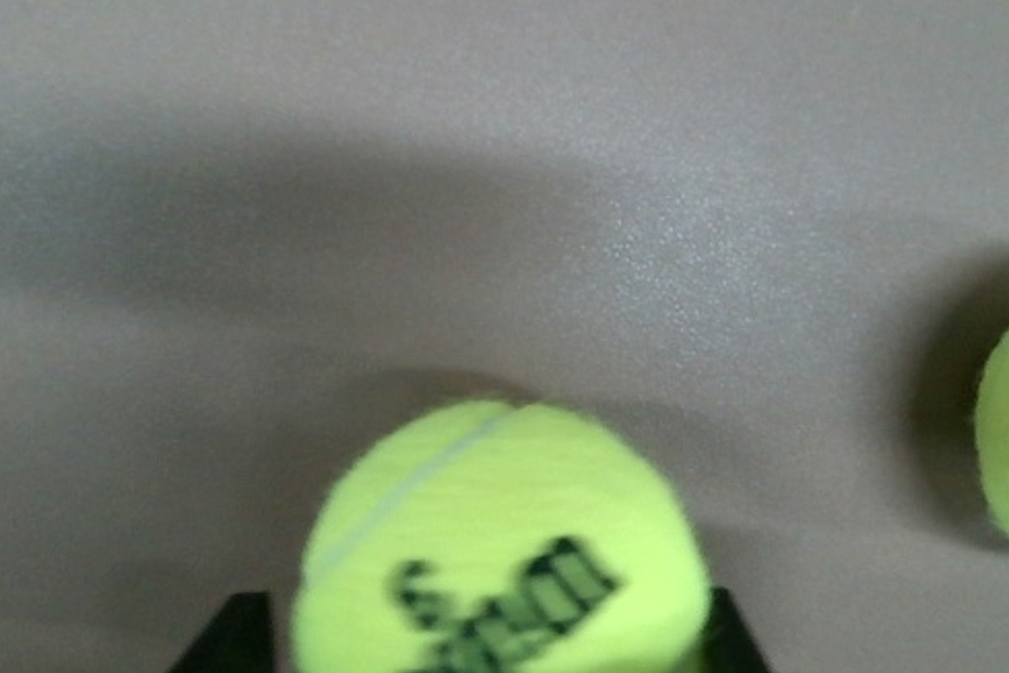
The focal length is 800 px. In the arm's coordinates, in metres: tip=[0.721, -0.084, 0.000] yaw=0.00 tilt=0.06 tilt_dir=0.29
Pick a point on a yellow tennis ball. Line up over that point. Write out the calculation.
Yellow tennis ball: pixel (500, 610)
Where the gripper would land: (482, 616)
Error right in the picture ≈ 0.003 m
Error up in the picture ≈ 0.023 m
Picture right, in the arm's axes = (cos(yaw), sin(yaw)) = (cos(0.00), sin(0.00)) = (1.000, 0.000)
Picture up, in the arm's axes = (-sin(yaw), cos(yaw)) = (0.000, 1.000)
Move = error right × picture right + error up × picture up = 0.003 × (1.000, 0.000) + 0.023 × (0.000, 1.000) = (0.003, 0.023) m
New position = tip + move = (0.721, -0.084) + (0.003, 0.023) = (0.724, -0.061) m
Length of the move = √(0.003² + 0.023²) = 0.023 m
Already lined up (within 0.02 m)? 0.023 ≥ 0.02, so no
